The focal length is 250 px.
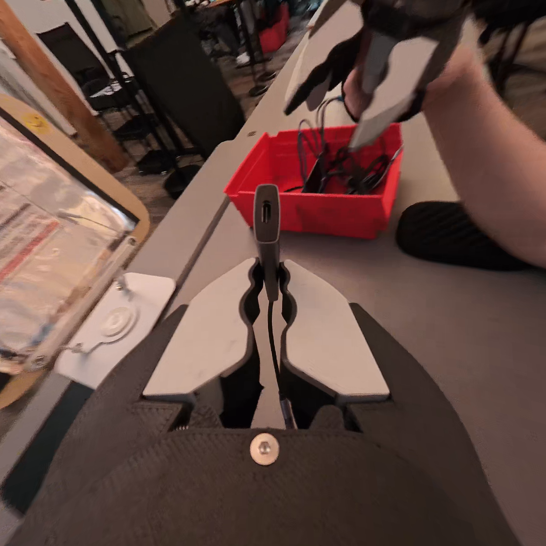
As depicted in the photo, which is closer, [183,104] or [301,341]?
[301,341]

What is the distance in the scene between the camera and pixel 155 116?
220.7 cm

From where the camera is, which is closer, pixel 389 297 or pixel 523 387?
pixel 523 387

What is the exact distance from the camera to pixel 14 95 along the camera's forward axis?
3.212 meters

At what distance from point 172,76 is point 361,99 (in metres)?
0.905

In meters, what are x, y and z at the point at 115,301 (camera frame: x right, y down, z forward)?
(-0.327, 0.061, 0.507)

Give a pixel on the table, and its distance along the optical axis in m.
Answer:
(423, 318), 0.340 m

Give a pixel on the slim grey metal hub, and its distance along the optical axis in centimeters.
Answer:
(266, 219), 9.1 centimeters

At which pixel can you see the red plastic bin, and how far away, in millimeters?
[312,212], 430 millimeters

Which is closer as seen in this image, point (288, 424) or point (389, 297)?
point (288, 424)

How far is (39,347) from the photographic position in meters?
0.294

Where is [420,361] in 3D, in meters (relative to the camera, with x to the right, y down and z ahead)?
(0.189, 0.114, 0.310)

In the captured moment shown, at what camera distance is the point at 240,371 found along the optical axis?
0.069m

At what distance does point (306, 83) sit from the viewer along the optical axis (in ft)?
0.635

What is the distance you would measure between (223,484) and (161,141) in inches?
88.38

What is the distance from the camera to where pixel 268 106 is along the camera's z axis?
3.274 ft

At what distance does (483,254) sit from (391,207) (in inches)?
6.15

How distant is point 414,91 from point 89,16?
589.4 cm

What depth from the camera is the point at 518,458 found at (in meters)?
0.238

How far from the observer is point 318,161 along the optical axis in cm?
49.1
